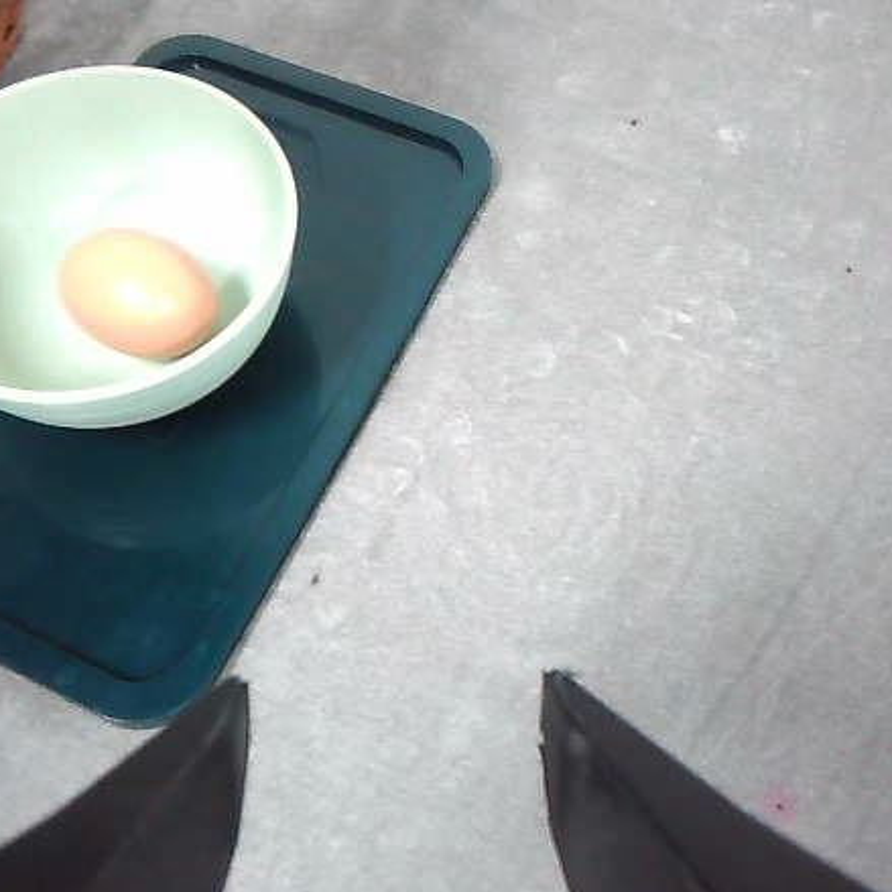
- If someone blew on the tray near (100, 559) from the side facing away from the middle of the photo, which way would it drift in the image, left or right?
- right
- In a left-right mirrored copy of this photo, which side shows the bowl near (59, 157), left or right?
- right
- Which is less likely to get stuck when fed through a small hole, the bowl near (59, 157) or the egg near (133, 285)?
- the egg
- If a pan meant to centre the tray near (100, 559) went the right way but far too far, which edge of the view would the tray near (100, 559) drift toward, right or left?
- right
